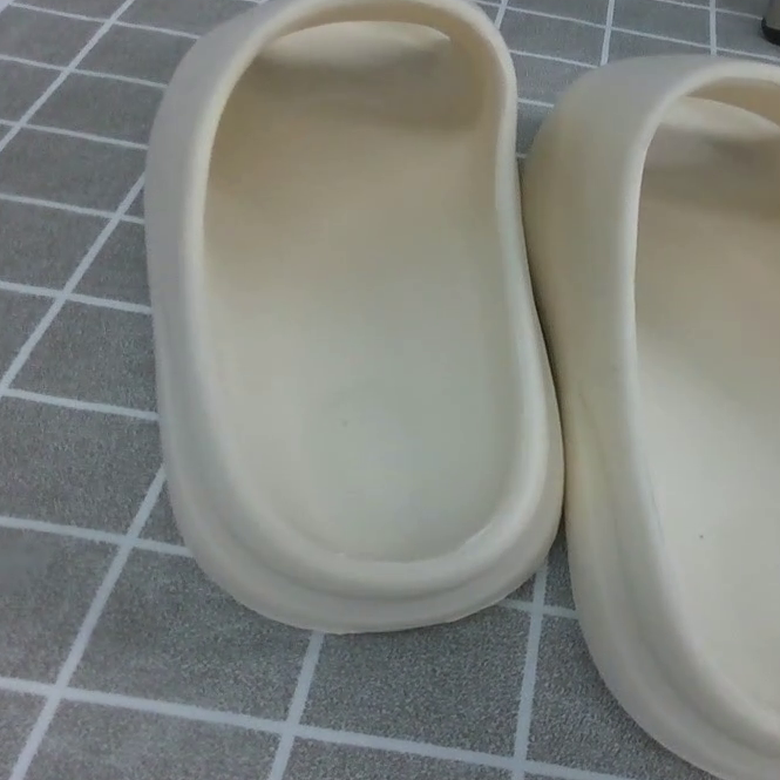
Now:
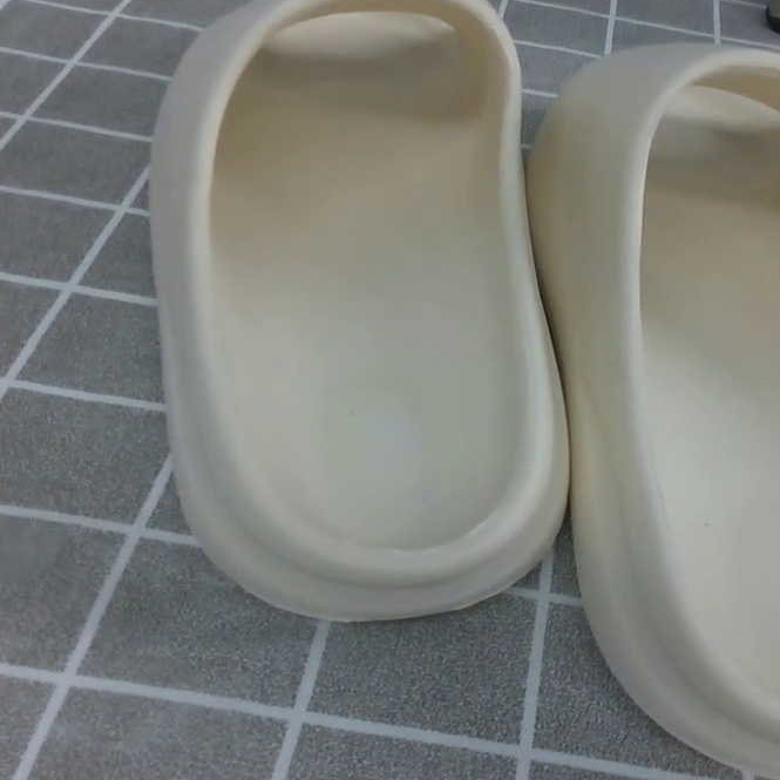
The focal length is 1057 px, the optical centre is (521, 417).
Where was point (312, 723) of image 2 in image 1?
[305, 736]
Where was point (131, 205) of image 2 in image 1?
[126, 213]
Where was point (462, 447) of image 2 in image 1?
[457, 458]
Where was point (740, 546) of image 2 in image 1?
[735, 558]
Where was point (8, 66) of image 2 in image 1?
[4, 72]
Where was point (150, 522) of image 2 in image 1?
[143, 532]
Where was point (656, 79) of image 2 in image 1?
[652, 90]
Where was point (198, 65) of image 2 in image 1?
[195, 72]
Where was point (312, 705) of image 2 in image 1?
[305, 718]
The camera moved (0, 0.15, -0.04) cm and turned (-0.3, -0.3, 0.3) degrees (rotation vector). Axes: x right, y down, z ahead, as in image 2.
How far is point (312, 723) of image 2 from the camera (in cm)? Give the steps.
Match in image 1: (305, 736)
Lens distortion: small
Without the rotation = (305, 736) rotated by (0.3, 0.3, -0.3) degrees = (313, 731)
Parallax in y = 731 - 723 = 8 px, too small to triangulate
Depth by eye ~ 22.2 cm
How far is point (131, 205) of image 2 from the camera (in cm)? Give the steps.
Match in image 1: (126, 213)
Lens distortion: small
Without the rotation = (126, 213) rotated by (0.3, 0.3, -0.3) degrees = (131, 210)
Parallax in y = 210 - 205 = 5 px, too small to triangulate
Depth by eye ~ 33.4 cm
